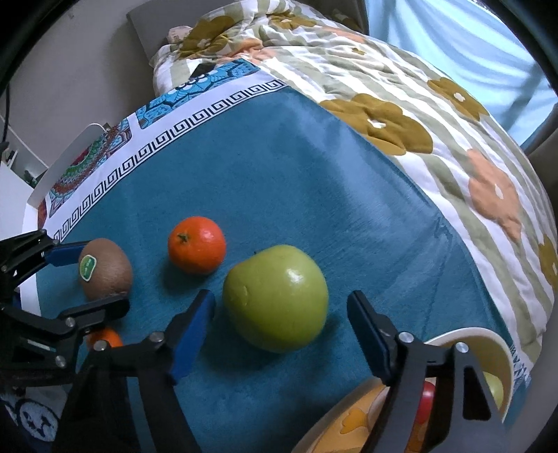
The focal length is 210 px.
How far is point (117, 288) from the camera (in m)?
0.109
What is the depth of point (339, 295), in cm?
12.9
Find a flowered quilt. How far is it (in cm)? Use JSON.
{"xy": [401, 115], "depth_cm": 42.5}
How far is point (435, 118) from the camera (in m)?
0.424
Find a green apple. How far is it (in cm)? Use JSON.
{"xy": [276, 296], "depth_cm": 8.7}
